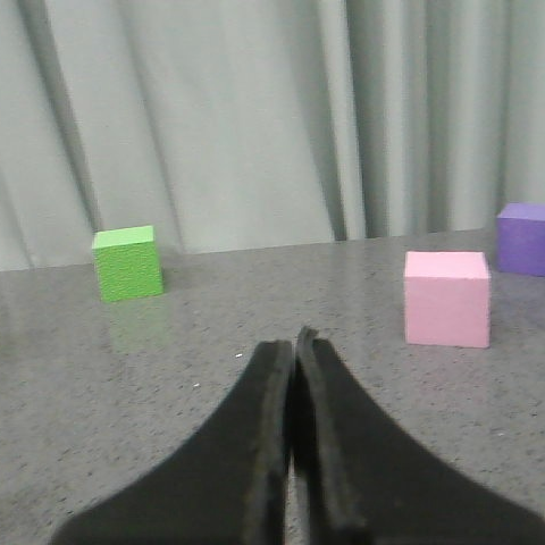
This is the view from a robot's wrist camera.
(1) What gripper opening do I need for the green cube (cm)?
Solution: Around 6.2 centimetres across.
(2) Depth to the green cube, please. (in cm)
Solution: The depth is 56.6 centimetres.
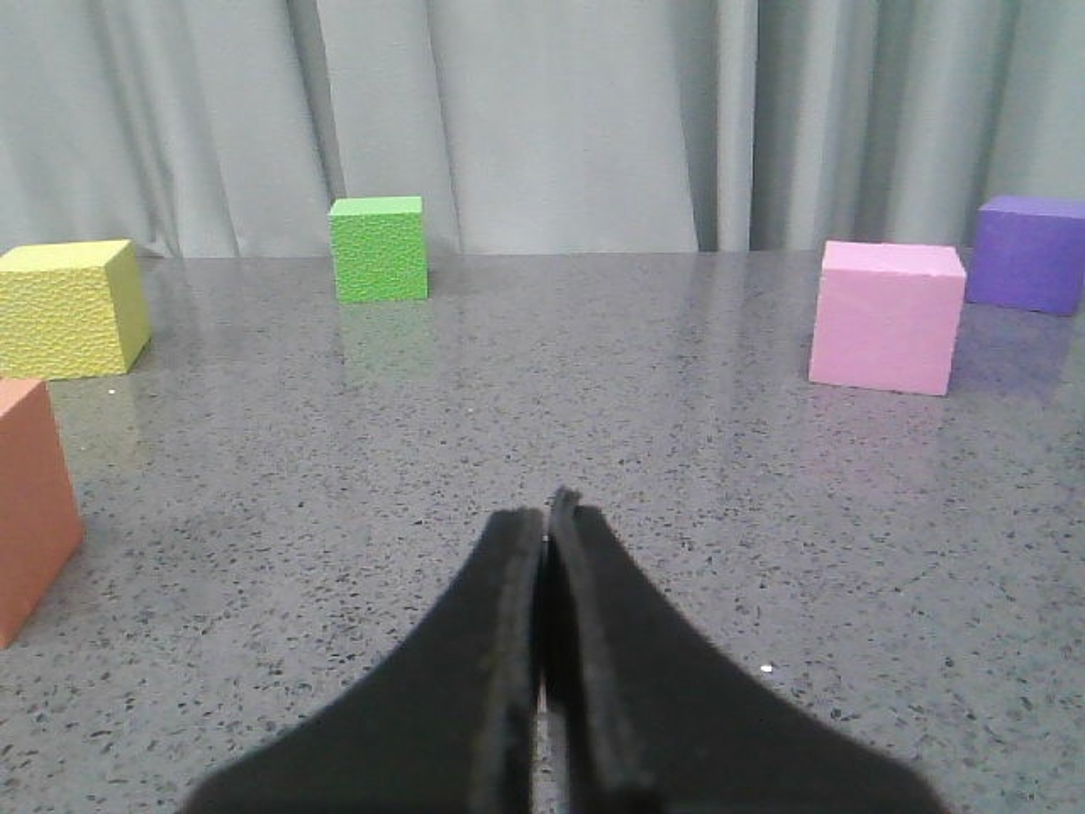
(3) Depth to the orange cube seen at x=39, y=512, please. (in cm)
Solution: The depth is 27.1 centimetres.
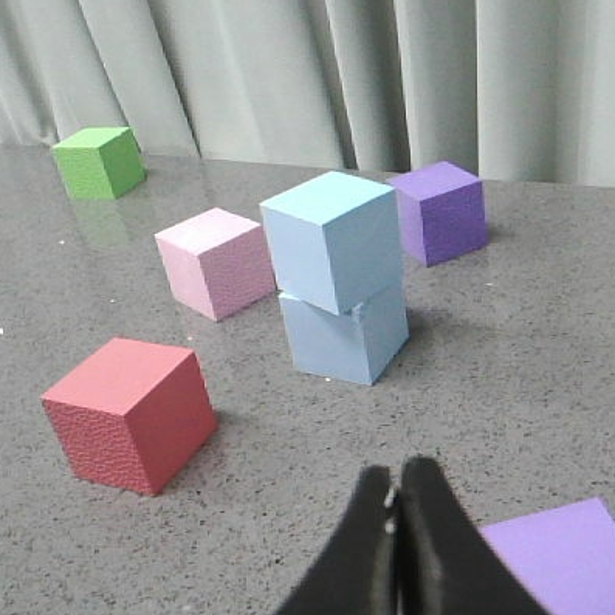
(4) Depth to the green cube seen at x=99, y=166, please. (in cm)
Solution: The depth is 81.9 centimetres.
